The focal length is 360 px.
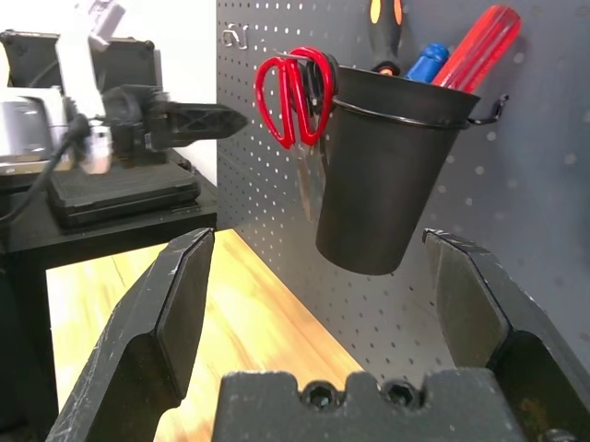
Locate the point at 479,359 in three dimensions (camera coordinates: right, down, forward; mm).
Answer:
(45, 34, 86)

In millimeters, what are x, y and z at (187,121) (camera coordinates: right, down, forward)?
(-87, -82, 305)

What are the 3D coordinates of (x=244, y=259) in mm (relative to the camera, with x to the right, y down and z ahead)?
(-75, 65, 582)

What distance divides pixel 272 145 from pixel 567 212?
342 mm

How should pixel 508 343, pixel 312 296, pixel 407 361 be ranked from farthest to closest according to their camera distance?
pixel 312 296 → pixel 407 361 → pixel 508 343

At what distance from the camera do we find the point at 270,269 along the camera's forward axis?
1.819 feet

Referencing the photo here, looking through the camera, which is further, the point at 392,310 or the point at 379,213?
the point at 392,310

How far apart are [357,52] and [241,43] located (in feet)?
0.777

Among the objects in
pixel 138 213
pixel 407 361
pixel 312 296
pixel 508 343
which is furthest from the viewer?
pixel 138 213

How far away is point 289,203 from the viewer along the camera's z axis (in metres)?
0.470

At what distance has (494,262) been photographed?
9.5 cm

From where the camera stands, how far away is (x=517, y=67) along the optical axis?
0.221 meters

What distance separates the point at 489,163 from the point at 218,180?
0.497 metres

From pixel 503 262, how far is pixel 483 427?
0.753 feet

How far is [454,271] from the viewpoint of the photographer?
0.335ft

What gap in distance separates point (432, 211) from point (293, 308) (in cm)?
25.6

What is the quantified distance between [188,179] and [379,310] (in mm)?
722

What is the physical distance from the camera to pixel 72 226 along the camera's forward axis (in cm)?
79.7

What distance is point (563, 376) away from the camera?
0.066 meters

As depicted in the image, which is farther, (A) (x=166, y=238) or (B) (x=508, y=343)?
(A) (x=166, y=238)

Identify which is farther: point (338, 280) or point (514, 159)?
point (338, 280)

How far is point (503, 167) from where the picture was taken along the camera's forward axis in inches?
9.38

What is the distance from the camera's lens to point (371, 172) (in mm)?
206
